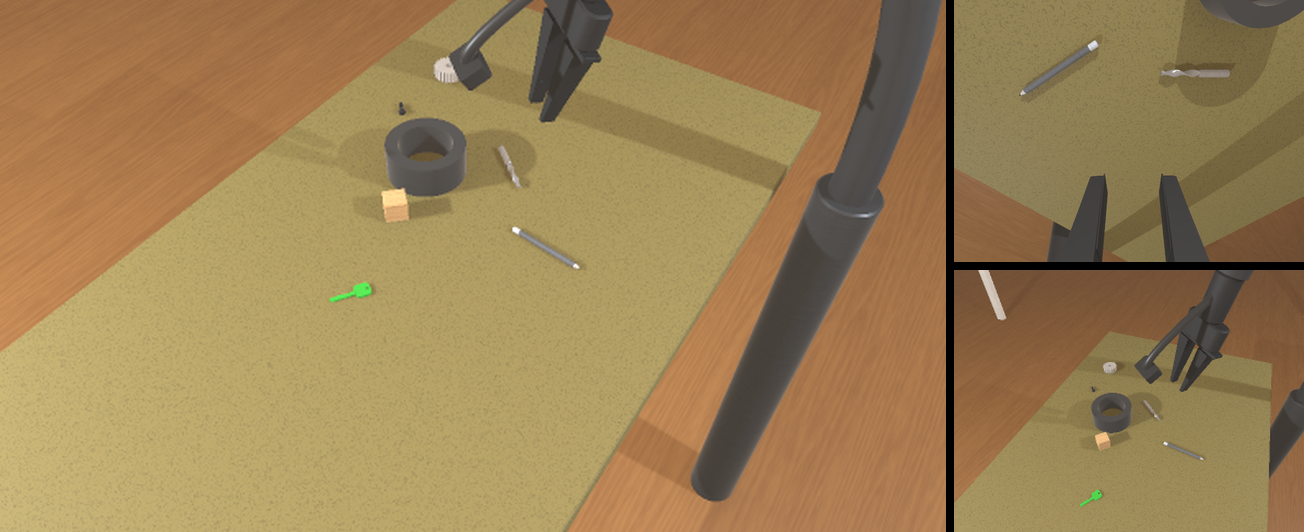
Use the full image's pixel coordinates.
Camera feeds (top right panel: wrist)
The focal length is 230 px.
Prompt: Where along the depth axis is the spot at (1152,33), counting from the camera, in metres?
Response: 0.248 metres

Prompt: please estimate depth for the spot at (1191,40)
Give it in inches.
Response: 10.1 inches

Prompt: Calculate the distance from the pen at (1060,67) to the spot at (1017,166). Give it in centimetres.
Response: 16.1 centimetres

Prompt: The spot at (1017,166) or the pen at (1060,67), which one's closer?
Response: the pen at (1060,67)

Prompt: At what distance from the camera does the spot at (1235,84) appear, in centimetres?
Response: 29.6 centimetres

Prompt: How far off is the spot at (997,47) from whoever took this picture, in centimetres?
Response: 23.4 centimetres

